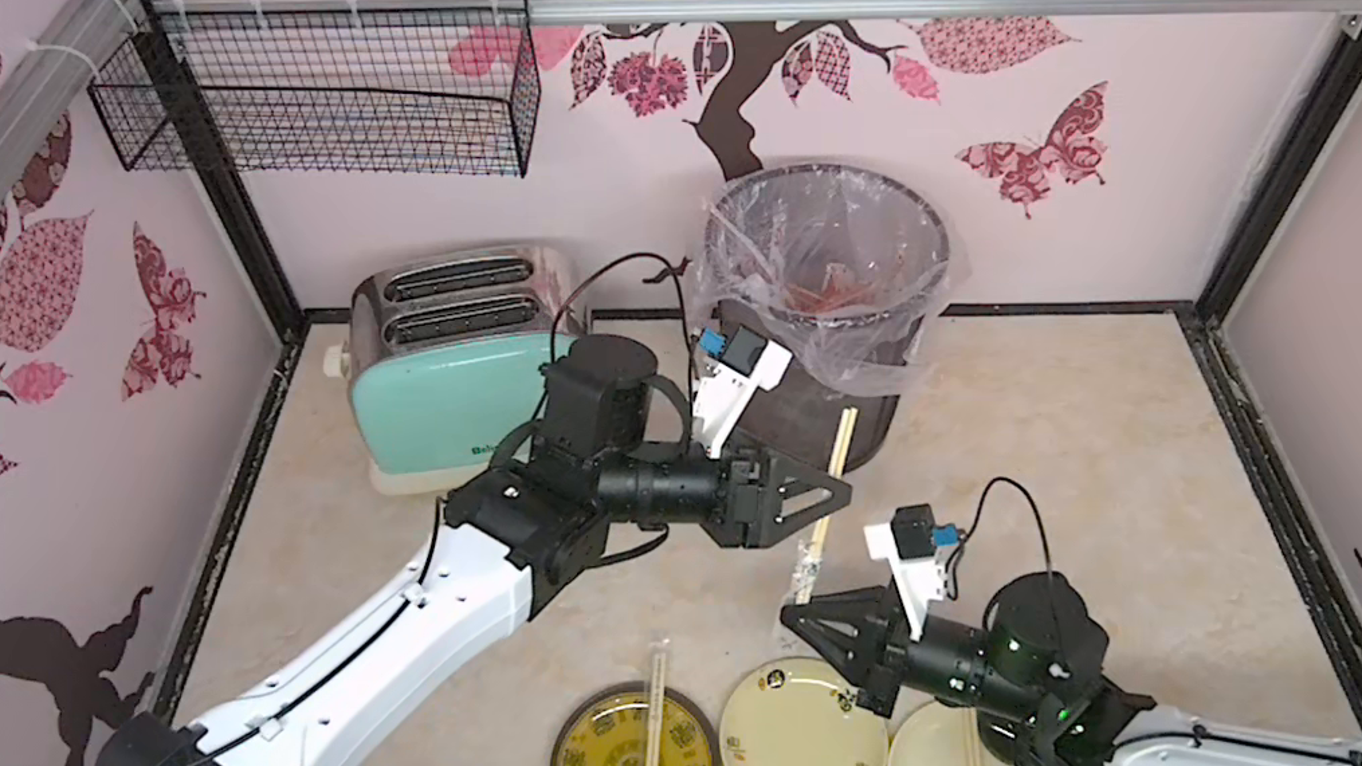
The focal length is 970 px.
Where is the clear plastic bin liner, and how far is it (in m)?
(847, 264), 1.070 m
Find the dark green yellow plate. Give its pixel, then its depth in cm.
(600, 749), 88.3 cm
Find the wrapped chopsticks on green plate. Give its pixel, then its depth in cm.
(656, 708), 88.3 cm
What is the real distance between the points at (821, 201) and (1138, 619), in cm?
53.0
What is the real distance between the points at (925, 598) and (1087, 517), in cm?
41.9
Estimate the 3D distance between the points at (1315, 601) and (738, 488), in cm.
72.0
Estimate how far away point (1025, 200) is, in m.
1.180
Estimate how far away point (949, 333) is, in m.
1.233
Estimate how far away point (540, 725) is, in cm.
90.1
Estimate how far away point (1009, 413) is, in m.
1.146
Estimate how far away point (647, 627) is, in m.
0.964
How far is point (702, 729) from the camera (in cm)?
88.5
